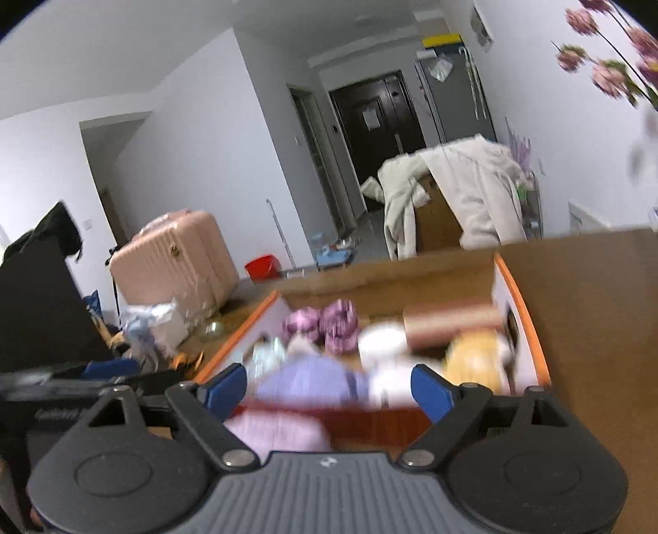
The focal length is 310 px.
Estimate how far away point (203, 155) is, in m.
2.722
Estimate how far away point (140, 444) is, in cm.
5.1
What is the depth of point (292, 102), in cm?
295.1
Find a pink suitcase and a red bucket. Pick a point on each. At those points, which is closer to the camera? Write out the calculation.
Pink suitcase: pixel (179, 251), depth: about 58.7 cm
Red bucket: pixel (266, 268), depth: about 299.6 cm
Compare the depths: 58.7 < 299.6
Closer: pink suitcase
